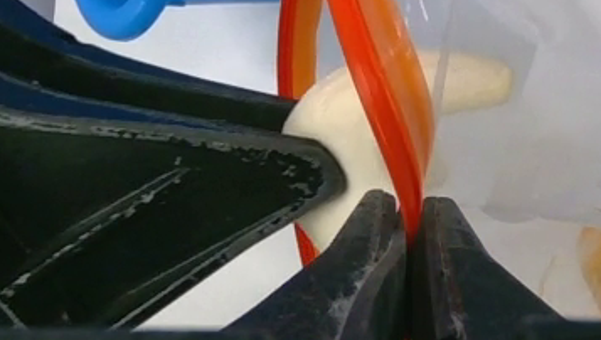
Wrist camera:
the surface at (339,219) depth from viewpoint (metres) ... 0.18
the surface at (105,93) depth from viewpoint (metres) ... 0.20
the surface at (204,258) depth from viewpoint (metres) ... 0.18
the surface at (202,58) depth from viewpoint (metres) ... 0.53
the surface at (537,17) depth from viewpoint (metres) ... 0.18
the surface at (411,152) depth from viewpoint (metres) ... 0.12
